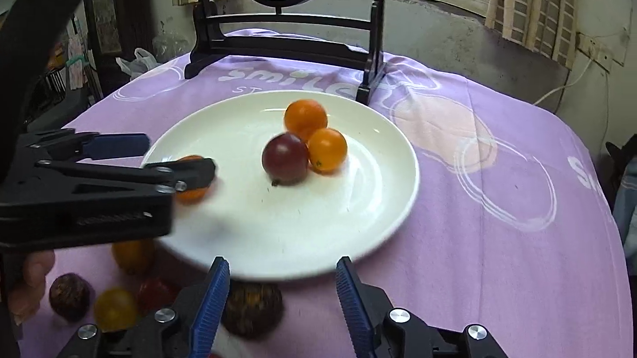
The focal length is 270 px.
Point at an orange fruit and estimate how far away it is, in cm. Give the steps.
Location: (327, 145)
Edge pixels: (327, 128), (327, 172)
Size in pixels = 172 - 128 = 44 px
Physical size ≈ 3.9 cm
Depth = focal length × physical size / size in pixels = 270 × 3.9 / 44 = 23.9 cm
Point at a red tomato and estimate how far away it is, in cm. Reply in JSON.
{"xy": [157, 293], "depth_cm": 15.9}
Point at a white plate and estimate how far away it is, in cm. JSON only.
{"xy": [273, 233], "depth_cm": 20.8}
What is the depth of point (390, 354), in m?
0.064
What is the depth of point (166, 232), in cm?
10.3
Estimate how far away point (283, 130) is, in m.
0.306
